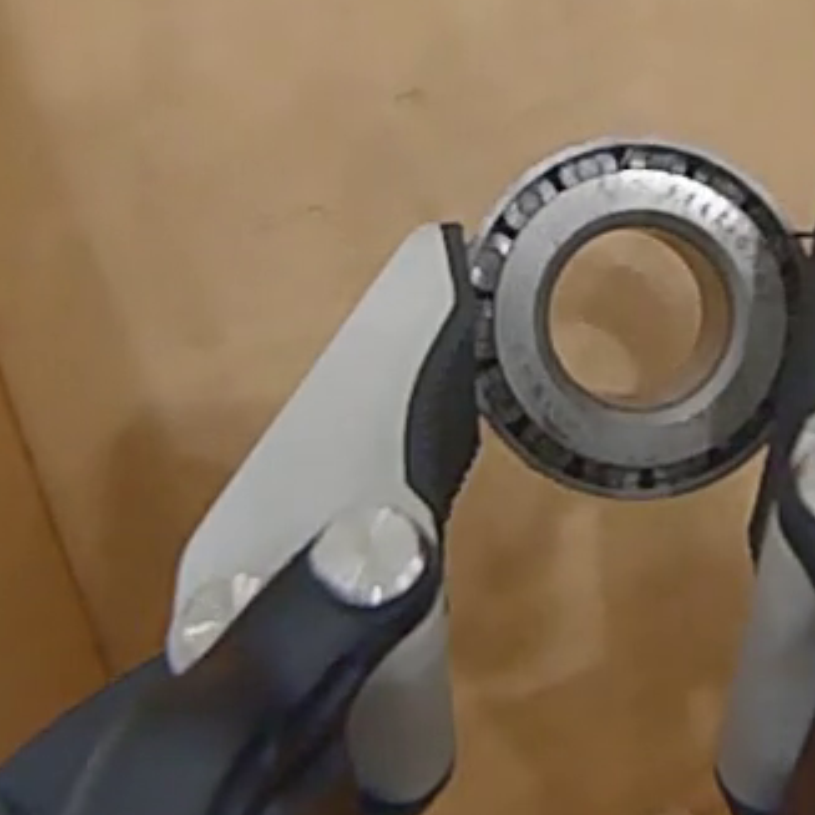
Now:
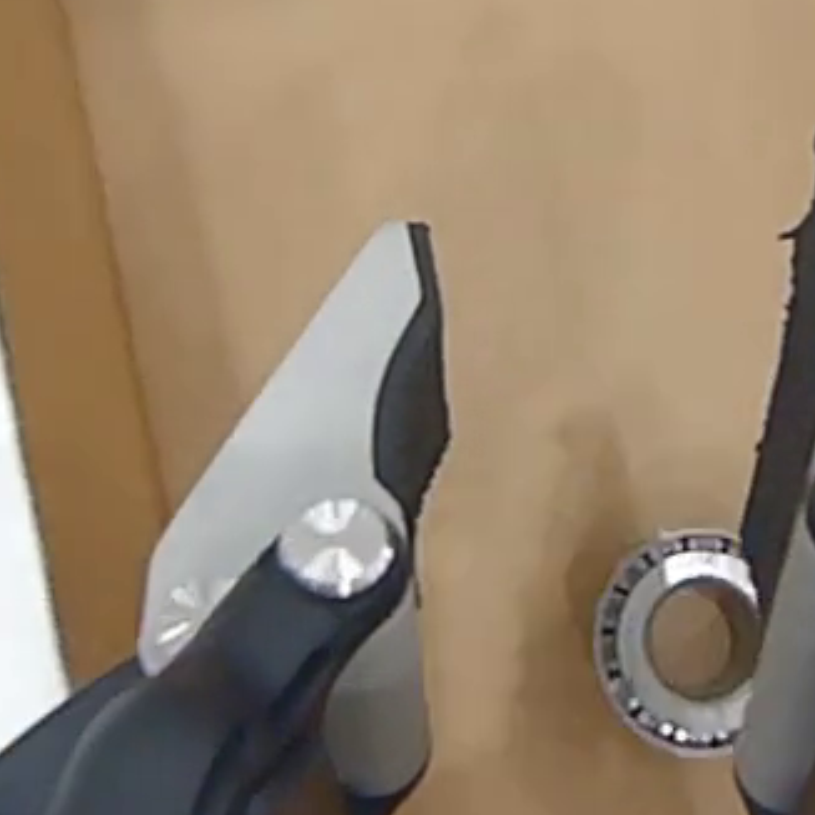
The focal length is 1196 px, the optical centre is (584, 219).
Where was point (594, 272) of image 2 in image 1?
out of view
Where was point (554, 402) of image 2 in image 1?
[399, 55]
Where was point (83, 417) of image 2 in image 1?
out of view
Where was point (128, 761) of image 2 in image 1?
on the gripper
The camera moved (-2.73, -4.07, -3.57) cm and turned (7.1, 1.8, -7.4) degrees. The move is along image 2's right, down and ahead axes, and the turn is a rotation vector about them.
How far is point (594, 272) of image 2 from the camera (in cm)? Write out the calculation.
Same point in image 1: out of view, so can't triangulate
Depth ~ 23.2 cm
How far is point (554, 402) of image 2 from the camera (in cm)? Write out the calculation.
Same point in image 1: (399, 55)
Lens distortion: small
Corrected for the turn = (399, 55) rotated by (-7.1, -1.8, 7.4) degrees = (376, 179)
Disparity in y = 179 - 402 = -223 px
Pixels from centre = 179 - 219 = -40 px
Depth = (focal length * move down - pixels from centre * move ahead) / disparity = (1196 * (-4.07) - (-40) * (-3.57)) / (-223) = (-4867.72 - 142.8) / (-223) = -5010.52 / (-223) = 22.5 cm
